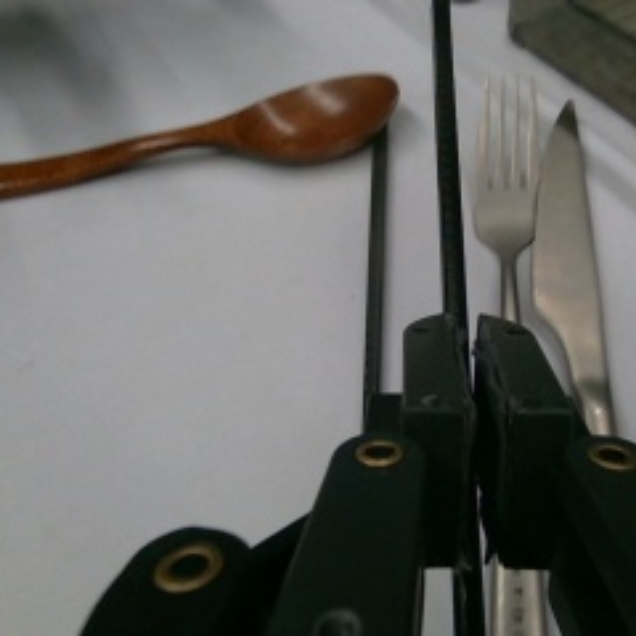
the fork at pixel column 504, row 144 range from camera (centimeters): 22
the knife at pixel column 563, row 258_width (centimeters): 2
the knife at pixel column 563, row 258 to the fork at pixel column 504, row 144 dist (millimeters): 60
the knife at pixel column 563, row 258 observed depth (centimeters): 19
